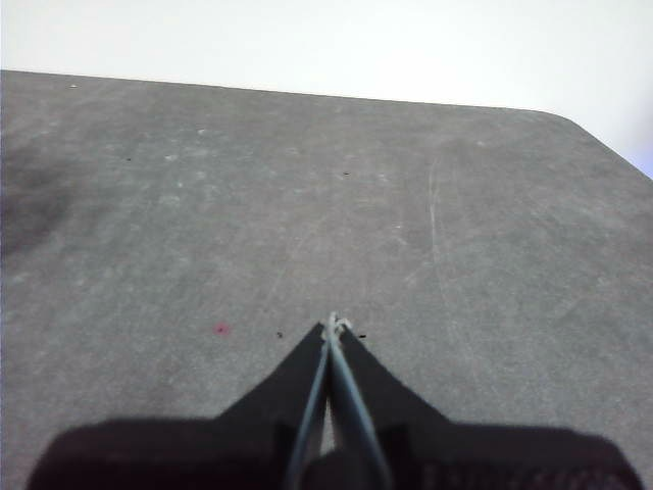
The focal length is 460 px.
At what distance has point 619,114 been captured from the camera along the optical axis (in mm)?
762

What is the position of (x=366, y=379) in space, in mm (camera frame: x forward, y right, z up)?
(94, 7, -28)

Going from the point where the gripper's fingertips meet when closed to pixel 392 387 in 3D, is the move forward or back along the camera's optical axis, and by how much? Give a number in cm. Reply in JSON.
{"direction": "back", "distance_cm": 4.2}

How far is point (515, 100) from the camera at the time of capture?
0.749 meters

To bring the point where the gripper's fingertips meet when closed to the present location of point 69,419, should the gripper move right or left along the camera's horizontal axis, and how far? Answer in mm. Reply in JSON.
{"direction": "left", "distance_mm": 132}

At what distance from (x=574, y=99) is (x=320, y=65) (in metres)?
0.413

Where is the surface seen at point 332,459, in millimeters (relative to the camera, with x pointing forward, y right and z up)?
(84, 0, -40)

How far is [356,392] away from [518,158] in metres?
0.562

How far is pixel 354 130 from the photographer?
62.1 centimetres

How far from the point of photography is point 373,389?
90 millimetres

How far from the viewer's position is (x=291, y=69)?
2.328 ft

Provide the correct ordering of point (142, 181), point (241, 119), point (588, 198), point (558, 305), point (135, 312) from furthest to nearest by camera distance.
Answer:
point (241, 119) > point (588, 198) > point (142, 181) > point (558, 305) > point (135, 312)

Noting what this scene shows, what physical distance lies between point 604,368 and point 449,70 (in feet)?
1.797

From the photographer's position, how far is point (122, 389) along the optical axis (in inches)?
9.77

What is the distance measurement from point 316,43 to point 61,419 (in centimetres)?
60.8

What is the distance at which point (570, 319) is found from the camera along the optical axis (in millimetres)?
332

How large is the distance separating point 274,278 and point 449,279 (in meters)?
0.135

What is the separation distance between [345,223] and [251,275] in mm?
113

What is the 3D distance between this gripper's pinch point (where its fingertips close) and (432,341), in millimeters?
183

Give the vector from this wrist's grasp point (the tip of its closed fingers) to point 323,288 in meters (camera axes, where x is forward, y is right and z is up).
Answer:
(0.202, -0.008, -0.007)

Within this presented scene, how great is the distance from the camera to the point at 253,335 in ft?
0.951

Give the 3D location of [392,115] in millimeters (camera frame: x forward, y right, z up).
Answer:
(688, 86, 191)

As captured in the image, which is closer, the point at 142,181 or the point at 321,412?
the point at 321,412

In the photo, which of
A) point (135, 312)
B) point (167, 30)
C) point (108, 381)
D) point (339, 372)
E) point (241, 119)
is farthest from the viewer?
point (167, 30)

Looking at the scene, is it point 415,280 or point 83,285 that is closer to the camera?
point 83,285

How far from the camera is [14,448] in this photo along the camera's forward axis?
0.704 feet
